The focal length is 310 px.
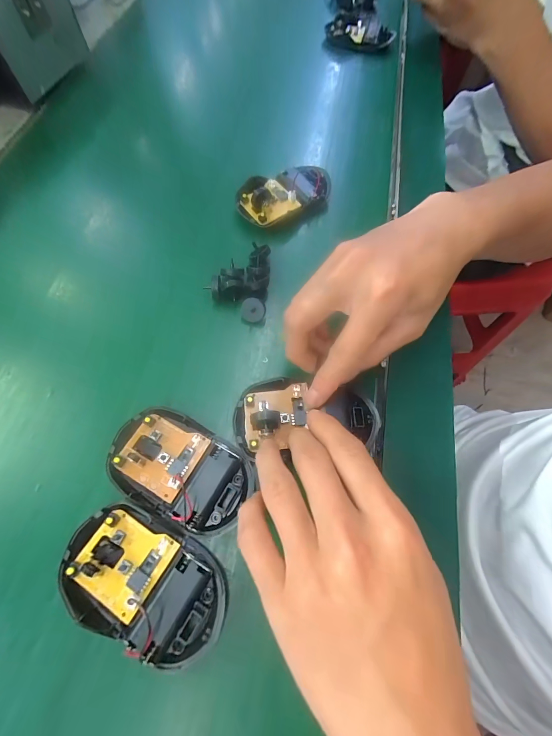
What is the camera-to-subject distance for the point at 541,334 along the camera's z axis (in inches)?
46.26

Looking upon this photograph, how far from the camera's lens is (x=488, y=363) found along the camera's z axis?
1131mm

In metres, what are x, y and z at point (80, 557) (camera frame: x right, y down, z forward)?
(-0.114, 0.110, 0.182)

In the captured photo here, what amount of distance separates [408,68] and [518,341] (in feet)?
3.289

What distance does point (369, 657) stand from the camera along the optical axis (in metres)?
0.115

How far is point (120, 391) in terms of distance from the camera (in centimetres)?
108.9

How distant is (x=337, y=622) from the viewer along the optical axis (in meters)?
0.119

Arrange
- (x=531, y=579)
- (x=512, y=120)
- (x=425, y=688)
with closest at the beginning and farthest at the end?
1. (x=425, y=688)
2. (x=531, y=579)
3. (x=512, y=120)

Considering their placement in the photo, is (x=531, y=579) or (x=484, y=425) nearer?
(x=531, y=579)

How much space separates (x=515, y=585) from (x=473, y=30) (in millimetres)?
579

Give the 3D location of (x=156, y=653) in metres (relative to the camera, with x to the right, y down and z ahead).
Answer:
(-0.062, 0.149, 0.163)

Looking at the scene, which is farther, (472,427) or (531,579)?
(472,427)

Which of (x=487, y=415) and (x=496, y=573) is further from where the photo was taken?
(x=487, y=415)

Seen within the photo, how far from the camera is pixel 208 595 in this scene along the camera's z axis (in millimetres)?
179

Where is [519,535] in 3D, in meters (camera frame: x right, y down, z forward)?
(0.183, 0.126, 0.236)

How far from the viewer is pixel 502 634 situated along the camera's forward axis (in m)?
0.237

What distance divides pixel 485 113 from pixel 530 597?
0.690 m

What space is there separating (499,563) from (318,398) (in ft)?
0.640

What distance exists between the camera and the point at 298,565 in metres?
0.131

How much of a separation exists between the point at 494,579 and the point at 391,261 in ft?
0.828

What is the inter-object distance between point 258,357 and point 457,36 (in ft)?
1.545

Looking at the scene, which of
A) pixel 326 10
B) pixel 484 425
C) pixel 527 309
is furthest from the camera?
pixel 527 309

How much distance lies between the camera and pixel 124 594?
0.174 meters
